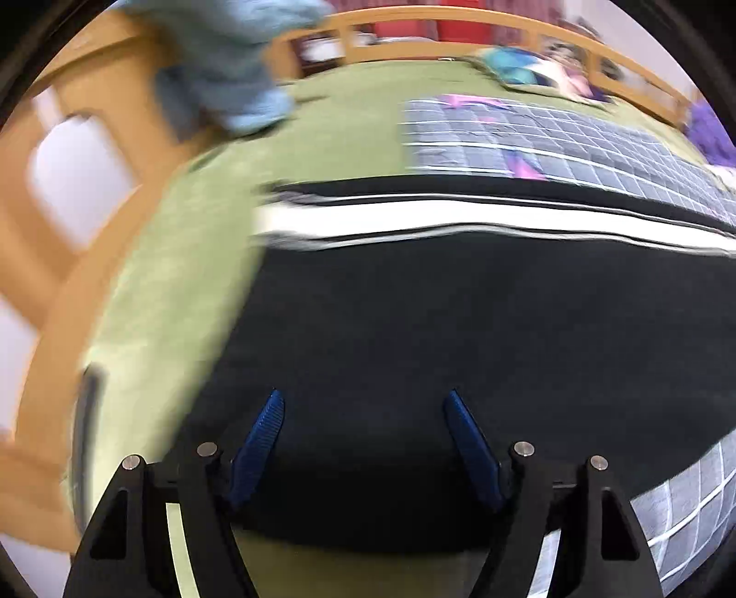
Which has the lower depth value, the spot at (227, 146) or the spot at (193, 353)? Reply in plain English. The spot at (193, 353), I think.
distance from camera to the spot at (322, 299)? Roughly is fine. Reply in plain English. Somewhere near 16 cm.
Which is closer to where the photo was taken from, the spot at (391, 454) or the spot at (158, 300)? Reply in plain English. The nearer one is the spot at (391, 454).
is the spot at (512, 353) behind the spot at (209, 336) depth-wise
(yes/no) No
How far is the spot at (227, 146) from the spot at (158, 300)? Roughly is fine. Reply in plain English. Somewhere around 36 cm.
